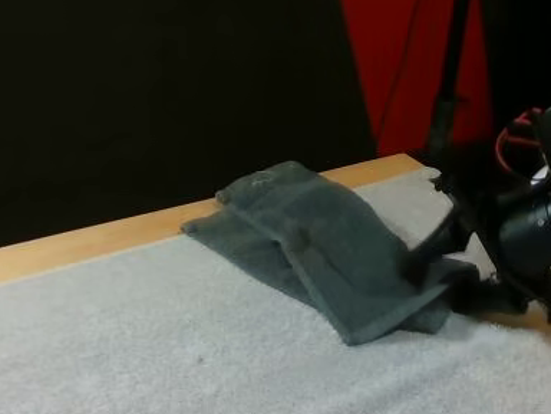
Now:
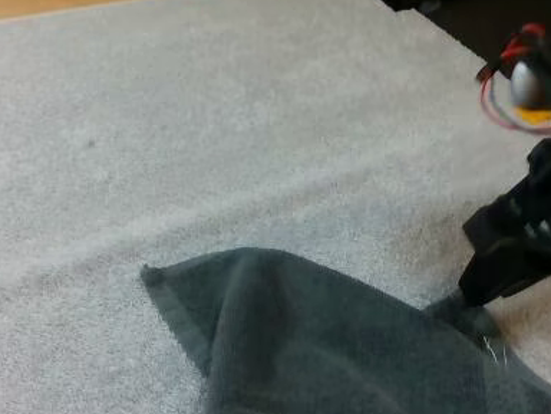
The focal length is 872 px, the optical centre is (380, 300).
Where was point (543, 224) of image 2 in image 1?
moved
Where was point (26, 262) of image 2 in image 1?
out of view
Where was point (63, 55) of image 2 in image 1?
[174, 279]
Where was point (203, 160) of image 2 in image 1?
[302, 366]
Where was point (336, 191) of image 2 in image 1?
[429, 387]
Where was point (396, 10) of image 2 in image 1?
hidden
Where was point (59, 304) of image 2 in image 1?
out of view
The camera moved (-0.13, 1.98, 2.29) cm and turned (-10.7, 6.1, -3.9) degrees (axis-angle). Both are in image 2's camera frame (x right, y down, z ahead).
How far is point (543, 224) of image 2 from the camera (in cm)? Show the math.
In image 1: it moved, so can't triangulate
Depth ~ 45.7 cm
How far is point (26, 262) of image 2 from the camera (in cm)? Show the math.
In image 1: out of view, so can't triangulate
Depth ~ 50.7 cm
